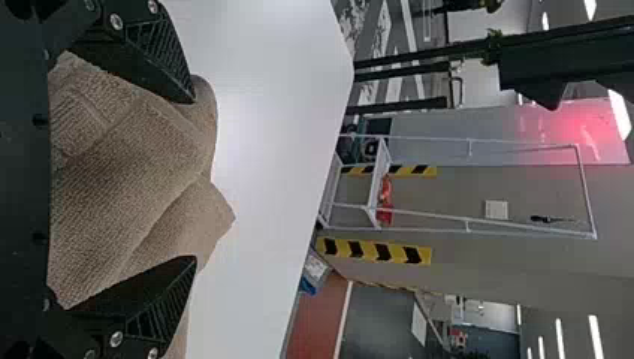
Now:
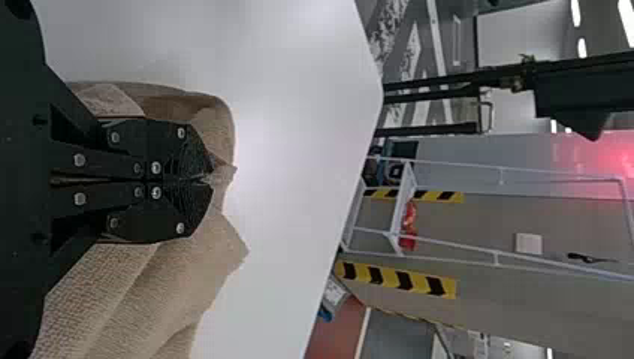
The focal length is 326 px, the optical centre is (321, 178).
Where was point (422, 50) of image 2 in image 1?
[393, 26]
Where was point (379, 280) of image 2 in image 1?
[359, 253]
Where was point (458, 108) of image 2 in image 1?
[429, 83]
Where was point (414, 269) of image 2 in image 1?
[392, 241]
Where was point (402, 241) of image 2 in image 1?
[380, 214]
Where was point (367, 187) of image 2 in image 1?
[343, 165]
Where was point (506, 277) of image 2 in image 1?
[476, 242]
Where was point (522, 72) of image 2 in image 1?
[487, 46]
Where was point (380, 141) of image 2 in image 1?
[355, 119]
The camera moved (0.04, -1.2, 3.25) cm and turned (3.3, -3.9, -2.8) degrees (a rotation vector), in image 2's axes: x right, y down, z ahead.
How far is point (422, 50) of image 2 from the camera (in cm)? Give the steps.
Match in image 1: (393, 26)
Lens distortion: small
With the camera's turn undone = (393, 26) rotated by (-3.3, 3.9, 2.8) degrees = (421, 50)
Disparity in x = 421 - 422 = -1 px, too small to triangulate
Depth ≈ 425.9 cm
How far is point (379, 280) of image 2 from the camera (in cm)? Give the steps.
Match in image 1: (359, 253)
Lens distortion: small
With the camera's turn undone = (359, 253) rotated by (-3.3, 3.9, 2.8) degrees = (378, 276)
Disparity in y = 276 - 280 = -4 px, too small to triangulate
Depth ≈ 211.6 cm
